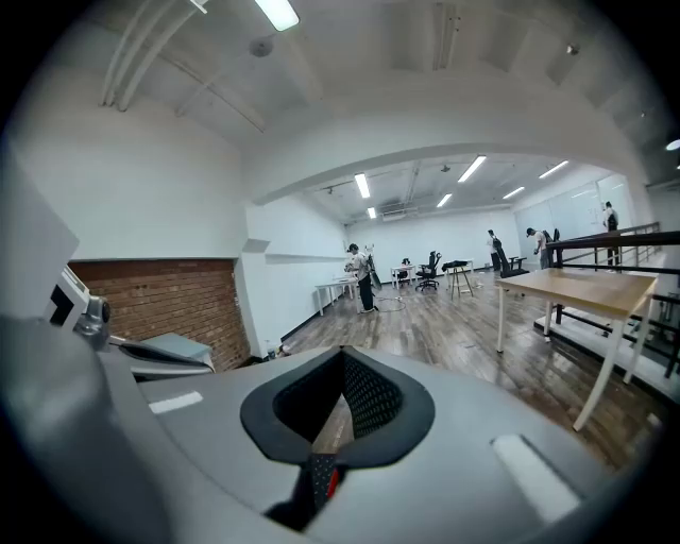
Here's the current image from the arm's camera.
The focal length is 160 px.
Operator: What depth does the camera see the surface at [429, 201] at (feet)?
Robot: 17.5
Operator: Estimate depth: the surface at [351, 140]. Give it in feet.
Robot: 4.6
Operator: The surface at [311, 285] vs the surface at [244, 156]: how much deeper into the scene is the first (feet)?
Robot: 6.3
Operator: Is it more than 20 feet from the camera to the surface at [423, 295]?
Robot: no
Operator: Let me know how far beyond the surface at [430, 301] the surface at [472, 224] sits along the viewing direction. Give it in feet.
Robot: 5.8
Operator: How far apart are the surface at [351, 140] and the surface at [472, 224] in real space, point to point (feet)?
Robot: 20.4
Operator: Estimate the true distance between the surface at [244, 156] and the surface at [429, 201]. Give it in feet.
Robot: 19.5
